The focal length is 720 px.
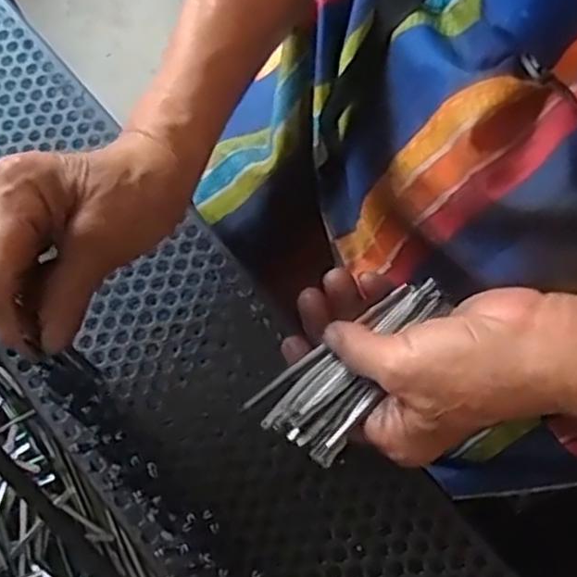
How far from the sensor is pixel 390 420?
33.4 centimetres

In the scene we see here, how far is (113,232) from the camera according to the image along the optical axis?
1.023 ft

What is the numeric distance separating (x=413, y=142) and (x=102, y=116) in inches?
8.05

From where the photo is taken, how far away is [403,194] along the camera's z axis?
39.0cm

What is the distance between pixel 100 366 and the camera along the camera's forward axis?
15.93 inches

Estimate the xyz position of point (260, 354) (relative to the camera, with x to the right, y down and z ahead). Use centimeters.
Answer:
(-1.7, 3.7, 40.7)

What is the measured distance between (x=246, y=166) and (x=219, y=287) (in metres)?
0.120

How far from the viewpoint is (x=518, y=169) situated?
0.323 metres

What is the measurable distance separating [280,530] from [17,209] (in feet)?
0.680

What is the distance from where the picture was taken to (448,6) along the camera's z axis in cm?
35.9

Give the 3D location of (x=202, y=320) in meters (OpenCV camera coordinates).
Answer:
(-0.050, 0.019, 0.411)

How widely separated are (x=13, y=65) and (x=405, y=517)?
0.372 metres

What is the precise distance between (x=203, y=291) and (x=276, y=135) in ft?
0.433

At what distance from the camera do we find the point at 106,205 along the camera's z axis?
309 mm

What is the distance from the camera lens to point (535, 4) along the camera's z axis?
25.3 cm

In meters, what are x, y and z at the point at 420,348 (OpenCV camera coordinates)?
(0.056, 0.026, 0.315)

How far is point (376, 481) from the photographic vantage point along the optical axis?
14.99 inches
